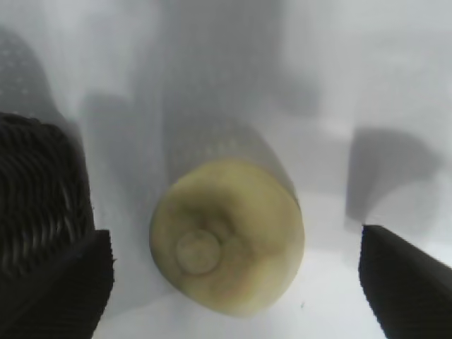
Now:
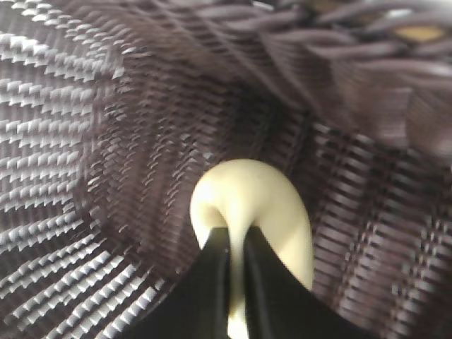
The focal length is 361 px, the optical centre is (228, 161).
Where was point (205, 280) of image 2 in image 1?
on the gripper
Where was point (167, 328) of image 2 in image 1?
on the gripper
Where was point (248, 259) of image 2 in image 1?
on the gripper
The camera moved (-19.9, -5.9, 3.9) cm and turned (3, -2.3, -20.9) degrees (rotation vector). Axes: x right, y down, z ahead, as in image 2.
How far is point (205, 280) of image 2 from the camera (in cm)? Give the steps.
Match in image 1: it moves with the camera, so can't triangulate
Depth ≈ 8.5 cm
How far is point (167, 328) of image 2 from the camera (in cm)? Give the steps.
Match in image 1: it moves with the camera, so can't triangulate
Depth ≈ 6.5 cm
